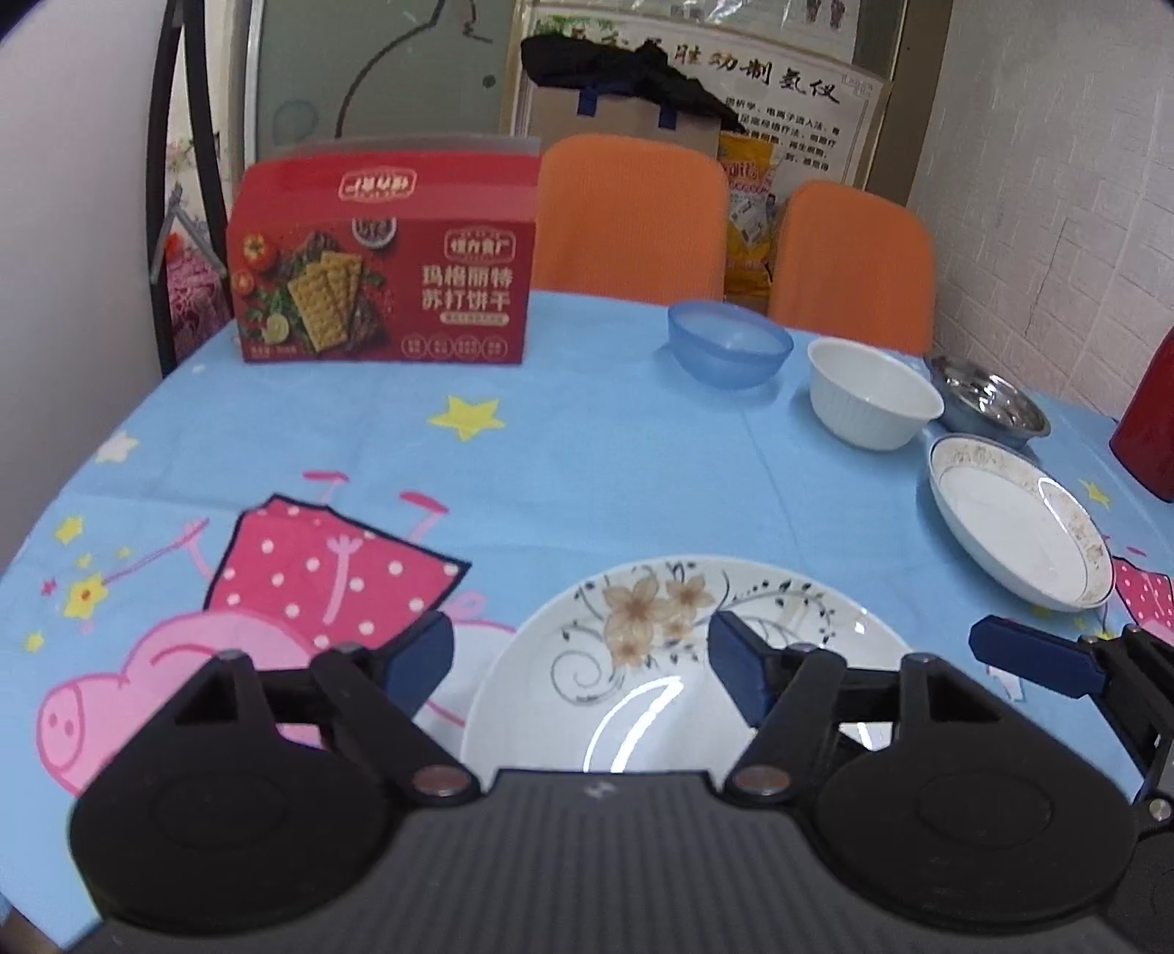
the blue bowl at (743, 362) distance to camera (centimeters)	36.7
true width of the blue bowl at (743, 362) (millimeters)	86
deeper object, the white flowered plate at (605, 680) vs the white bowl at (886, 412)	white bowl
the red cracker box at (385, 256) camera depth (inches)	12.6
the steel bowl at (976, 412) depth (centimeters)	37.4
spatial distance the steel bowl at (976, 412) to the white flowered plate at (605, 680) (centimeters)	37.8
